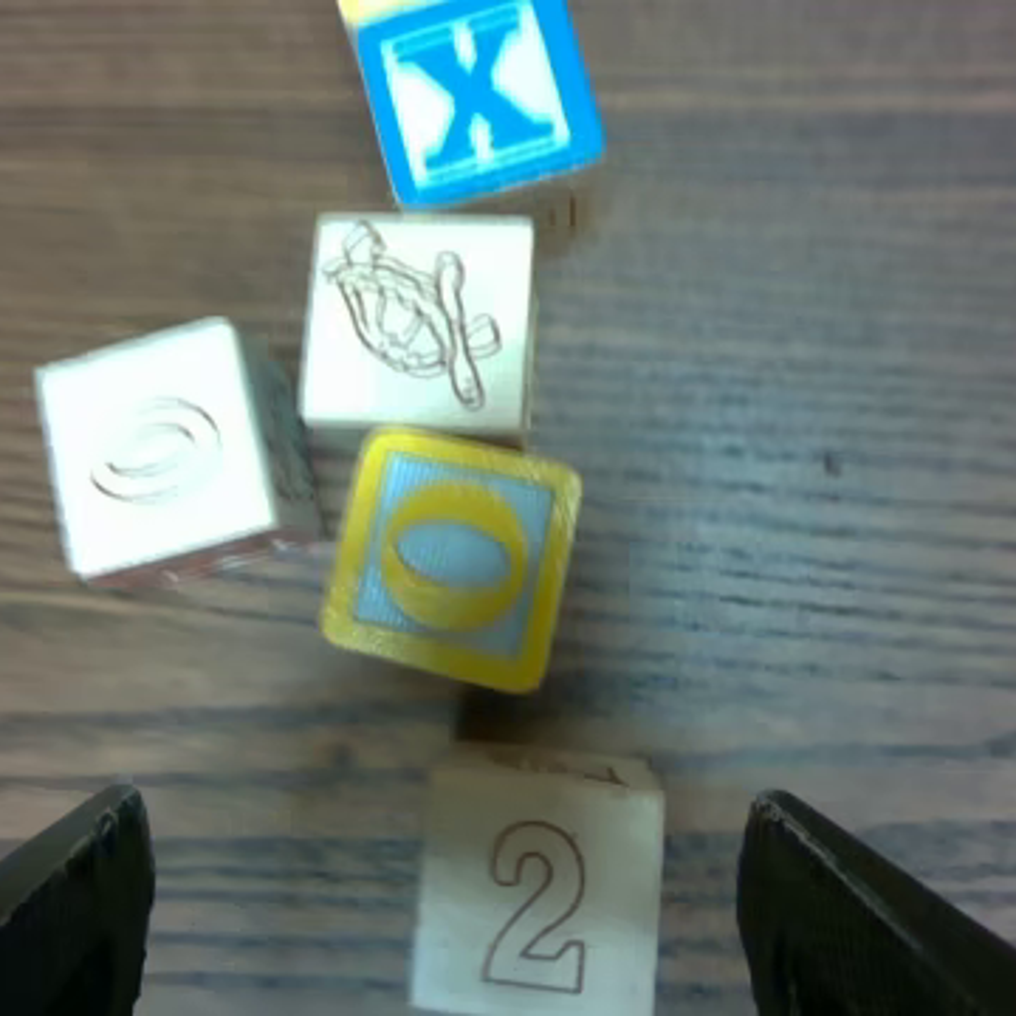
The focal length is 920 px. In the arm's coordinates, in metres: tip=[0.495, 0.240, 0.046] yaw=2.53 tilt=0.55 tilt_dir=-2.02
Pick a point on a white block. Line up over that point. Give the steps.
White block: at (540, 904)
Where the gripper would land: (456, 797)
Offset right in the picture ≈ 0.011 m
Offset up in the picture ≈ -0.012 m
Picture right, in the arm's axes = (cos(yaw), sin(yaw)) = (cos(2.53), sin(2.53)) = (-0.819, 0.574)
Picture up, in the arm's axes = (-sin(yaw), cos(yaw)) = (-0.574, -0.819)
Move = offset right × picture right + offset up × picture up = 0.011 × (-0.819, 0.574) + (-0.012) × (-0.574, -0.819) = (-0.002, 0.016) m
New position = tip + move = (0.495, 0.240) + (-0.002, 0.016) = (0.493, 0.256) m
Distance to move = √((-0.002)² + 0.016²) = 0.016 m
Lined up to begin with (within 0.02 m)? 0.016 < 0.02, so yes
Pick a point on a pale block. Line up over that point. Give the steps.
Pale block: at (421, 323)
Where the gripper would land: (456, 797)
Offset right in the picture ≈ -0.005 m
Offset up in the picture ≈ 0.063 m
Picture right, in the arm's axes = (cos(yaw), sin(yaw)) = (cos(2.53), sin(2.53)) = (-0.819, 0.574)
Picture up, in the arm's axes = (-sin(yaw), cos(yaw)) = (-0.574, -0.819)
Move = offset right × picture right + offset up × picture up = -0.005 × (-0.819, 0.574) + 0.063 × (-0.574, -0.819) = (-0.032, -0.054) m
New position = tip + move = (0.495, 0.240) + (-0.032, -0.054) = (0.463, 0.186) m
Distance to move = √((-0.032)² + (-0.054)²) = 0.063 m
Lined up to begin with (within 0.02 m)? 0.063 ≥ 0.02, so no
